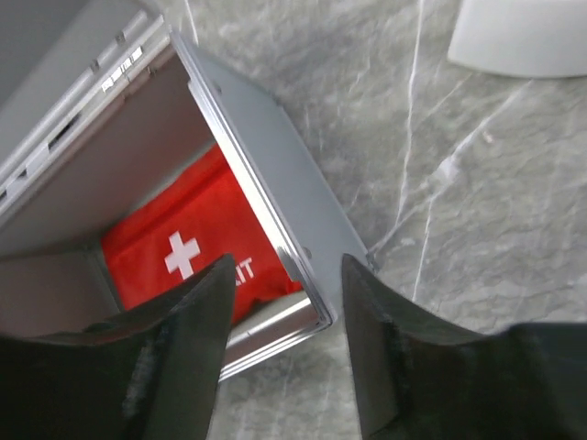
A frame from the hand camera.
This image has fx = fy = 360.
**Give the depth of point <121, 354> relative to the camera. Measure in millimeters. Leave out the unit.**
56

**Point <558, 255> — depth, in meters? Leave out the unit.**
0.217

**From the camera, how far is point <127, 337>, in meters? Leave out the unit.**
0.064

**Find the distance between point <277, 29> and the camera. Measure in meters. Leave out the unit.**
0.278

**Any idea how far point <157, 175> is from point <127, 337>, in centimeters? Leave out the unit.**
23.0

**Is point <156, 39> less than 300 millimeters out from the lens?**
Yes.

